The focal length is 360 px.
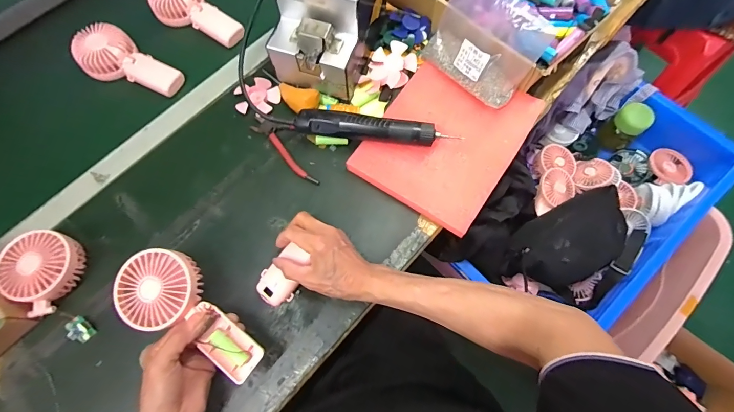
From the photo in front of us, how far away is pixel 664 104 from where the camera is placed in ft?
2.574

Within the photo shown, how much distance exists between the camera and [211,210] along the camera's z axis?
0.515 meters

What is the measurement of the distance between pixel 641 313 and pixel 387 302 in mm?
698

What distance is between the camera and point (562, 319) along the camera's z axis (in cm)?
33.2

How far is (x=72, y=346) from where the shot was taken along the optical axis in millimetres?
448

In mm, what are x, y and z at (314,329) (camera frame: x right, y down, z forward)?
(-67, 157, 456)

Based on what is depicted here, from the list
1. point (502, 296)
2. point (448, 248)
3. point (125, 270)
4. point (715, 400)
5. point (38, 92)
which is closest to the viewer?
point (502, 296)

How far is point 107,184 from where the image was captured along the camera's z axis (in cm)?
52.6

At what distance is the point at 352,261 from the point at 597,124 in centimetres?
74.1

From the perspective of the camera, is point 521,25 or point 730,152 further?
point 730,152

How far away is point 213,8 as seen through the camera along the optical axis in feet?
2.040

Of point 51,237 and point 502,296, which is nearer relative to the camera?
point 502,296

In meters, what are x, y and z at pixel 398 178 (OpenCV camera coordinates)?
(0.047, -0.041, 0.529)

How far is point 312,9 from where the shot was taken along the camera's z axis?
1.637 ft

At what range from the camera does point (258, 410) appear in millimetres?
424

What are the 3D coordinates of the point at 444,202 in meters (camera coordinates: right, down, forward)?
(0.110, -0.005, 0.509)

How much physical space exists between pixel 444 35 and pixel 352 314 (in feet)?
1.397

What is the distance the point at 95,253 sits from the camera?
1.592ft

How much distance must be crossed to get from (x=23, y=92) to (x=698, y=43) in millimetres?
1521

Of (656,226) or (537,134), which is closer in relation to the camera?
(656,226)

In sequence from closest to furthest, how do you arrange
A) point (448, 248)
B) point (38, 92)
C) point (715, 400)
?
1. point (448, 248)
2. point (38, 92)
3. point (715, 400)

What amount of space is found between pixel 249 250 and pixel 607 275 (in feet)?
2.036

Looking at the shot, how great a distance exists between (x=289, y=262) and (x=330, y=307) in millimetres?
81
